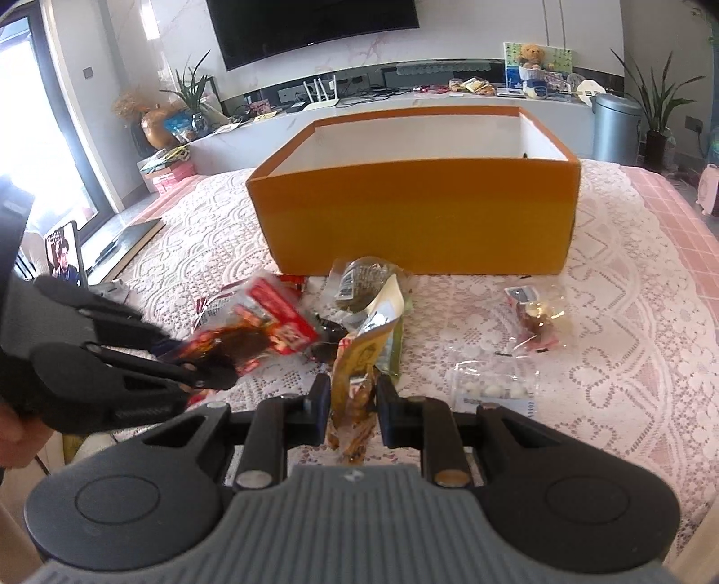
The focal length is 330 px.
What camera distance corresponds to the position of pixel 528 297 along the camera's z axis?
0.217 metres

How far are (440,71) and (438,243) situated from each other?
70.41 inches

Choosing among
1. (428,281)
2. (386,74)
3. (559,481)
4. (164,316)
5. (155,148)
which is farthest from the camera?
(155,148)

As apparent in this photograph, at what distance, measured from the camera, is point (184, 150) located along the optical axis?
186.6 cm

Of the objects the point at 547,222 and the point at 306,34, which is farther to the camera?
the point at 306,34

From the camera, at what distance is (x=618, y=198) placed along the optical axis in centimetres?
36.3

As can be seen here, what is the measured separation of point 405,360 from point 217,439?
19.4 cm

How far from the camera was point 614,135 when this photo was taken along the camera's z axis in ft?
3.430

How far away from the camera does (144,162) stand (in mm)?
2039

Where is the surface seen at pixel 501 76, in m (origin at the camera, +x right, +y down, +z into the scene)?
(0.804, -1.253, 1.419)

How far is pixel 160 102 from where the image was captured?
1.867 metres

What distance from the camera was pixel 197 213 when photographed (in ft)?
1.846

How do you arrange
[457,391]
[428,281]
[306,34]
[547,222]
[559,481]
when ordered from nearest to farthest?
[559,481]
[457,391]
[547,222]
[428,281]
[306,34]

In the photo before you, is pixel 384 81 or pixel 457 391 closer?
pixel 457 391

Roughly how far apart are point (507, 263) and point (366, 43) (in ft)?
5.895

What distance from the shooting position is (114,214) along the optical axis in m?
2.202

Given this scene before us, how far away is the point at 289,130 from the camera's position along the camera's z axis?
1717 millimetres

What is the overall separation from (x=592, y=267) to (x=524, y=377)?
160mm

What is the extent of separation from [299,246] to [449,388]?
19.3cm

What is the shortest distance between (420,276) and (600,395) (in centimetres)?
19.6

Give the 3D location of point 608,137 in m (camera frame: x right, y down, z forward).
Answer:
(1.163, -0.763, 1.077)

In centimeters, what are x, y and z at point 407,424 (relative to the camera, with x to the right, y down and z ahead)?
(1.5, 3.4, 9.0)
